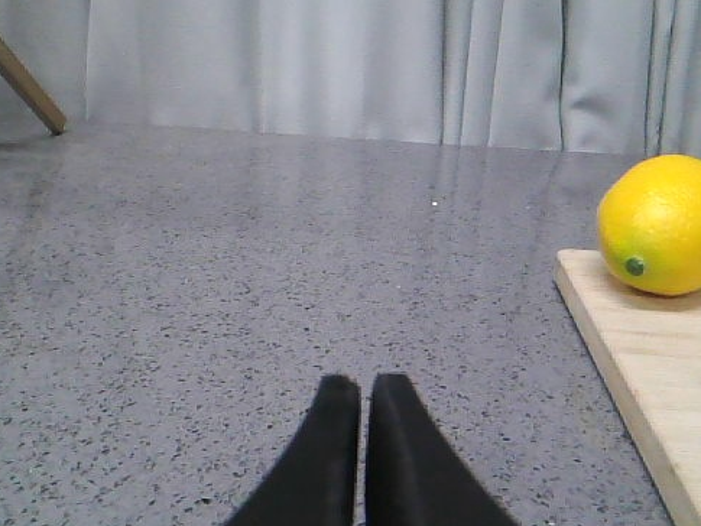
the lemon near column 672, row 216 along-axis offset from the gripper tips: 0.216 m.
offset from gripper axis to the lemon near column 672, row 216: 0.147 m to the right and 0.043 m down.
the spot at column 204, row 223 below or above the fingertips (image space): Above.
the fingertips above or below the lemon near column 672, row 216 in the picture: Below.
